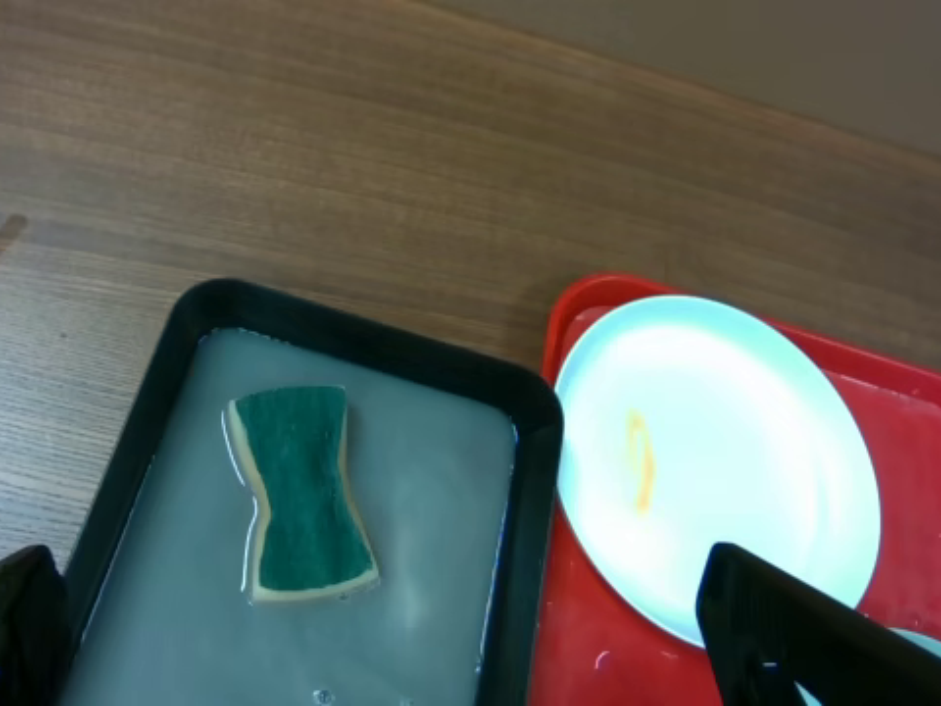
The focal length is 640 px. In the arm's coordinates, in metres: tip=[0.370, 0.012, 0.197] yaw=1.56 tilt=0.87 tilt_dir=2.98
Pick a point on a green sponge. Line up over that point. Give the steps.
Green sponge: at (310, 557)
Going straight down, the gripper lands at: (300, 609)
Offset right in the image ~ 0.002 m
Offset up in the image ~ 0.019 m
Image right, in the arm's axes = (cos(yaw), sin(yaw)) = (cos(1.56), sin(1.56)) = (0.011, 1.000)
Image up, in the arm's axes = (-sin(yaw), cos(yaw)) = (-1.000, 0.011)
Move = offset right * image right + offset up * image up = 0.002 * (0.011, 1.000) + 0.019 * (-1.000, 0.011) = (-0.019, 0.002) m
New position = tip + move = (0.370, 0.012) + (-0.019, 0.002) = (0.351, 0.014) m
Distance to move = sqrt((-0.019)**2 + 0.002**2) = 0.019 m
Lined up before moving (within 0.02 m)? 0.019 < 0.02, so yes
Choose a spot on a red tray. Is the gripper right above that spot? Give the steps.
Red tray: at (610, 659)
Going straight down, the gripper lands at: (300, 609)
Offset right in the image ~ 0.148 m
Offset up in the image ~ -0.022 m
Image right, in the arm's axes = (cos(yaw), sin(yaw)) = (cos(1.56), sin(1.56)) = (0.011, 1.000)
Image up, in the arm's axes = (-sin(yaw), cos(yaw)) = (-1.000, 0.011)
Move = offset right * image right + offset up * image up = 0.148 * (0.011, 1.000) + (-0.022) * (-1.000, 0.011) = (0.024, 0.148) m
New position = tip + move = (0.370, 0.012) + (0.024, 0.148) = (0.394, 0.160) m
Distance to move = sqrt(0.024**2 + 0.148**2) = 0.150 m
Lined up (within 0.02 m)? 0.150 >= 0.02, so no
